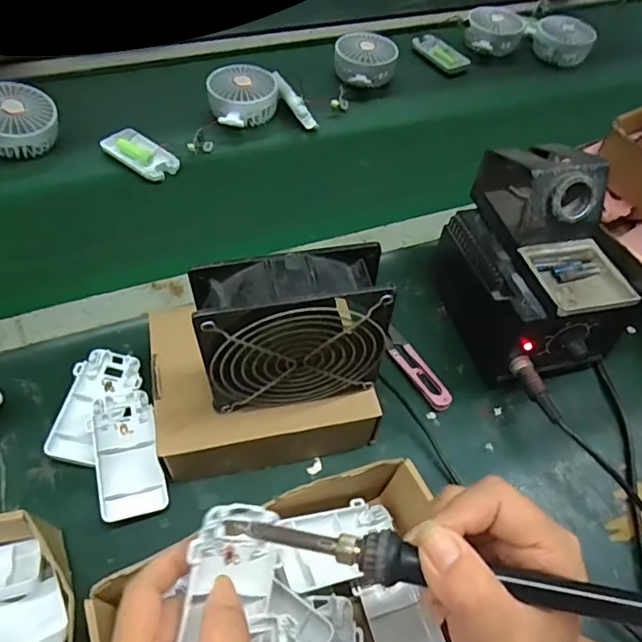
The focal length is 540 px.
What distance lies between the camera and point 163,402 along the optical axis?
389 mm

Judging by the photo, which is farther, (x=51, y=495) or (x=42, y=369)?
(x=42, y=369)

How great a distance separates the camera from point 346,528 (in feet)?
1.214

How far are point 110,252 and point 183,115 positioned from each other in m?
0.197

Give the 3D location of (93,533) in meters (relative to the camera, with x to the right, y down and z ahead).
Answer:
(-0.163, 0.152, 0.383)

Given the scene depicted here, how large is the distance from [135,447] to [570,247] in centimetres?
37.9

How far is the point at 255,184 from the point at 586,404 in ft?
1.435

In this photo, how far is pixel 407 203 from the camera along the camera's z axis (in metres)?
0.656

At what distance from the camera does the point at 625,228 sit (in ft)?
2.033

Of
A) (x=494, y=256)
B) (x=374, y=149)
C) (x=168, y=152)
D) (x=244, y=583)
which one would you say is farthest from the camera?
(x=374, y=149)

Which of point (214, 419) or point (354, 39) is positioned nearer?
point (214, 419)

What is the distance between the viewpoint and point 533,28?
866mm

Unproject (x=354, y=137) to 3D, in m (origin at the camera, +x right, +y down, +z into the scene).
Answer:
(0.044, -0.241, 0.701)

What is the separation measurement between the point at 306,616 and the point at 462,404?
229 mm

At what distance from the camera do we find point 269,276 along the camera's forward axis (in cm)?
31.4

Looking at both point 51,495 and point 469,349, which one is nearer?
point 51,495

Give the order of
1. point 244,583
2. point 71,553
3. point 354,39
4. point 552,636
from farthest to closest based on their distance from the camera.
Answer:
1. point 354,39
2. point 71,553
3. point 244,583
4. point 552,636

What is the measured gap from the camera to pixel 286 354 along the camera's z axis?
1.123ft

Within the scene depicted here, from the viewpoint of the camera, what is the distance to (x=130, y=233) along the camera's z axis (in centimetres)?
64.3

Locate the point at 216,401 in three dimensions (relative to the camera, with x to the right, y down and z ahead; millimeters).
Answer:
(-75, 58, 385)

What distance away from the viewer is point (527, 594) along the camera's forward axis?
225 millimetres

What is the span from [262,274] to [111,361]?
210 mm

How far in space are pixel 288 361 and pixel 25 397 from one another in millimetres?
240
